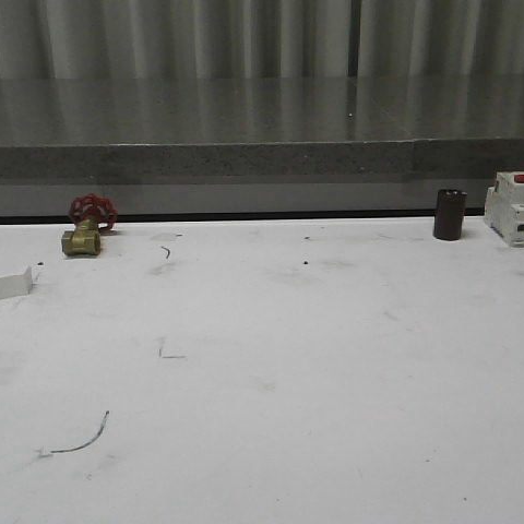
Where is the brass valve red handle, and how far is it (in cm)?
(90, 211), 60.0 cm
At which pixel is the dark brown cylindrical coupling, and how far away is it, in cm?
(449, 215), 57.7 cm
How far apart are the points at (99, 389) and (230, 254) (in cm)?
23.5
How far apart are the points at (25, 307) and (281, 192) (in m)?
0.32
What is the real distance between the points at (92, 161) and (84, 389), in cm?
33.6
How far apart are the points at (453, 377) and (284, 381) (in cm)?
11.9
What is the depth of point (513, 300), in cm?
47.3
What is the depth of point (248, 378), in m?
0.38
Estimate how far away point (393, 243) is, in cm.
58.8
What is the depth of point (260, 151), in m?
0.62
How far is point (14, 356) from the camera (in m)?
0.41
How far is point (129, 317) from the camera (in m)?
0.46
